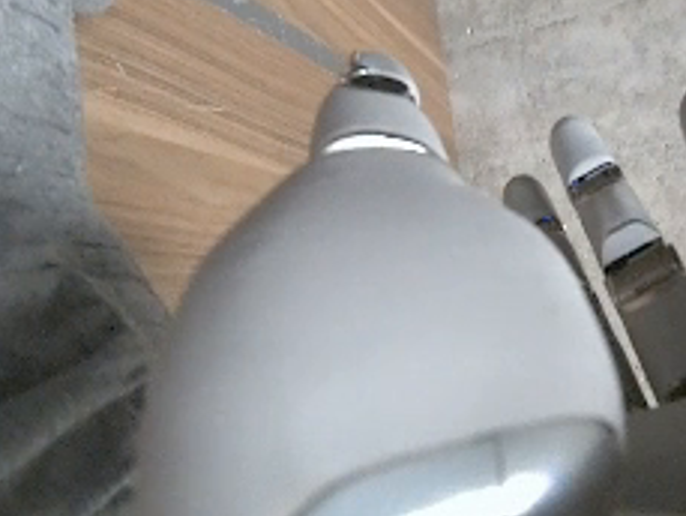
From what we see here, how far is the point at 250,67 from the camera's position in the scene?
410 millimetres

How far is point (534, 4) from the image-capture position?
71.0cm

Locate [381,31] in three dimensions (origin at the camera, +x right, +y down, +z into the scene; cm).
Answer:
(3.8, -18.7, 60.2)

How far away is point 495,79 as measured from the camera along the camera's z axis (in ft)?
2.405

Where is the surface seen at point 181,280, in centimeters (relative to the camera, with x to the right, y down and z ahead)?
(-6.8, 0.9, 33.2)

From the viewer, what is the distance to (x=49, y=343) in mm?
227

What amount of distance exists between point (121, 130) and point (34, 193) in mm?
65

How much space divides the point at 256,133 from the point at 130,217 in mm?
111

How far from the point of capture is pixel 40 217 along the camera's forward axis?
0.833ft

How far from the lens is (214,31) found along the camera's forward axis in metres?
0.386

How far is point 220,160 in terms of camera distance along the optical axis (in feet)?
1.217

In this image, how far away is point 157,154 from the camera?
1.093ft

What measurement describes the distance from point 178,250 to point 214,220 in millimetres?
31

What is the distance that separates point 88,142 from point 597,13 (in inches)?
22.22

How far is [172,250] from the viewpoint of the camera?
330 millimetres

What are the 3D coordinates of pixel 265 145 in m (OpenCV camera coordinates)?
(-0.041, -0.060, 0.409)
